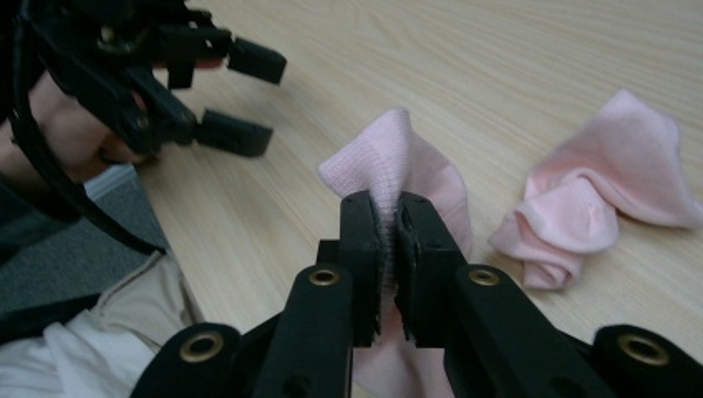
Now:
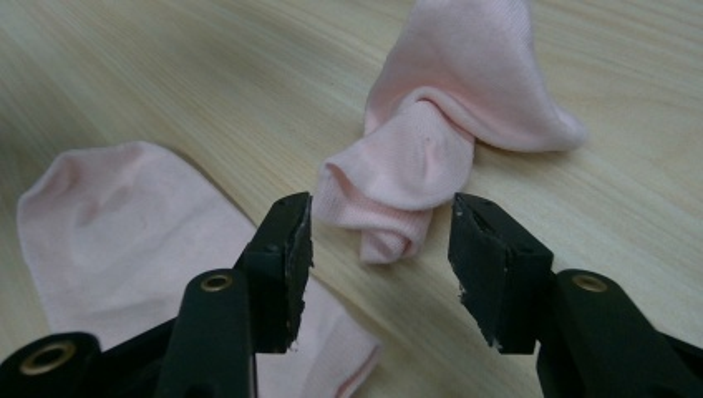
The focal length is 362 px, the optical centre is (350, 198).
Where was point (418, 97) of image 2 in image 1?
[579, 174]
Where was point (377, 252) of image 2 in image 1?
[540, 280]
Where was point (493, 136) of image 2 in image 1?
[633, 210]
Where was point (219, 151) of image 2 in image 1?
hidden
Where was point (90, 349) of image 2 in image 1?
on the gripper
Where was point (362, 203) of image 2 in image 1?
[532, 242]
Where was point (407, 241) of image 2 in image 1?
[567, 274]
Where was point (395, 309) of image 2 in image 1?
hidden
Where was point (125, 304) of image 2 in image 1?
hidden
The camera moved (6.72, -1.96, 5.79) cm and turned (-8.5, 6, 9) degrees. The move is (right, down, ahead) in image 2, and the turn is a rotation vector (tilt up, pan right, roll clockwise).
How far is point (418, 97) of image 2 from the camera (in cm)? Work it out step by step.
Match in image 1: (579, 174)
Lens distortion: small
With the camera's turn undone = (579, 174) rotated by (8.5, -6, -9) degrees = (524, 90)
Shift in x = 524 - 418 = 106 px
Pixels from centre = 524 - 350 = 174 px
Depth = (focal length × move right - pixels from centre × move ahead) / shift = (362 × 6.72 - 174 × 5.79) / 106 = (2432.64 - 1007.46) / 106 = 1425.18 / 106 = 13.4 cm
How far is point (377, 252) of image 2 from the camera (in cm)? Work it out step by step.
Match in image 1: (540, 280)
Lens distortion: small
With the camera's turn undone = (540, 280) rotated by (8.5, -6, -9) degrees = (497, 197)
Shift in x = 497 - 377 = 120 px
Pixels from centre = 497 - 350 = 147 px
Depth = (focal length × move right - pixels from centre × move ahead) / shift = (362 × 6.72 - 147 × 5.79) / 120 = (2432.64 - 851.13) / 120 = 1581.51 / 120 = 13.2 cm
